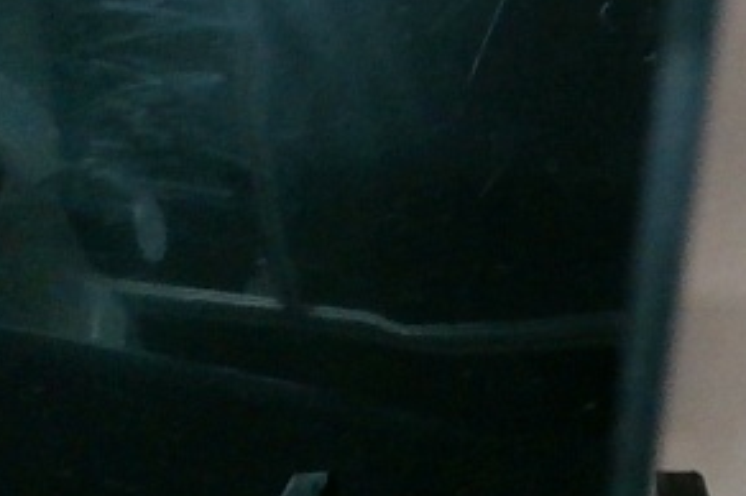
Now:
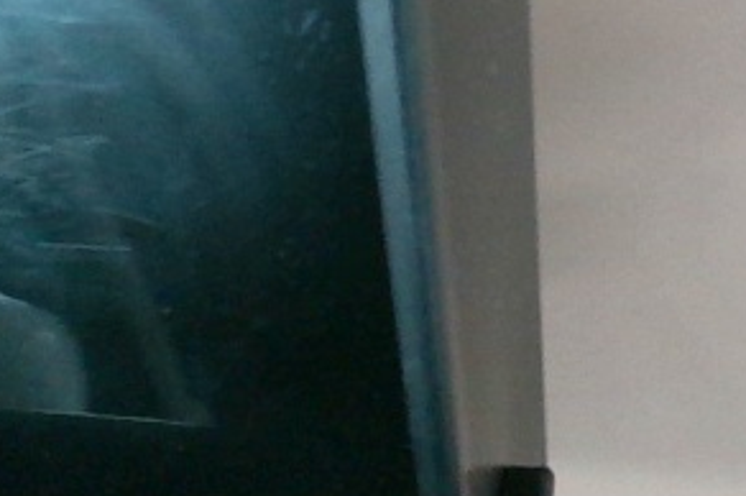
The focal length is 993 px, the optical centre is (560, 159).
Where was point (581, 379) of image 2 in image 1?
out of view
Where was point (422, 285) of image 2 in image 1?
moved
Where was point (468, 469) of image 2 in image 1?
on the gripper
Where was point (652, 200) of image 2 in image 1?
out of view
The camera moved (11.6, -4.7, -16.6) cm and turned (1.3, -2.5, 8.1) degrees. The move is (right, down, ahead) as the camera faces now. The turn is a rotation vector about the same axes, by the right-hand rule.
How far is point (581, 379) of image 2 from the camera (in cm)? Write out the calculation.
Same point in image 1: out of view, so can't triangulate
Depth ≈ 33.0 cm
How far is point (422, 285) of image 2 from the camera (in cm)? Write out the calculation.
Same point in image 1: it moved, so can't triangulate
Depth ≈ 10.6 cm
